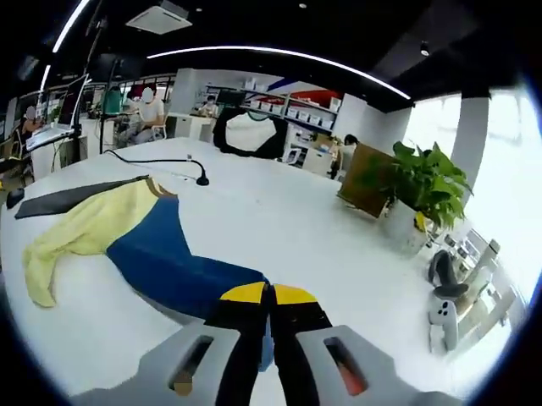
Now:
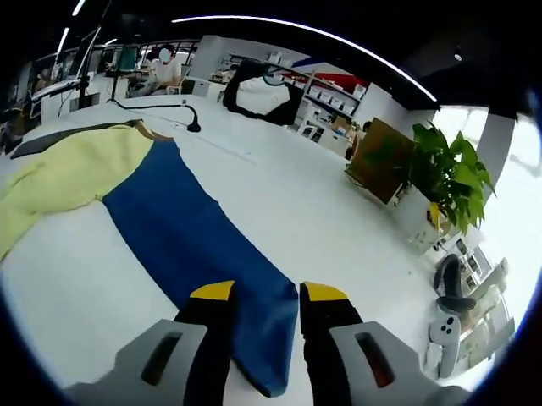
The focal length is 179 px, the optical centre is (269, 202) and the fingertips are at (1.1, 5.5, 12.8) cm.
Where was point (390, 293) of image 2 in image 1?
[390, 294]
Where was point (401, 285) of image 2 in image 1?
[397, 286]
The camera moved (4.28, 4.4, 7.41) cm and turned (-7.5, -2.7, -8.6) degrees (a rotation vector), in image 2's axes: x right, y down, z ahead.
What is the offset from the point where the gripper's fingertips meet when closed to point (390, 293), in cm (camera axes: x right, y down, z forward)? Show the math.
Match in image 1: (390, 294)
Lens distortion: too large to triangulate
Depth: about 20.8 cm
Right of the camera: about 19.3 cm
Down from the camera: about 14.5 cm
From the fingertips = (right, down, depth) - fingertips = (19.3, 14.5, 20.8) - (1.1, 5.5, 12.8) = (18.2, 9.0, 8.0) cm
Between the fingers? no
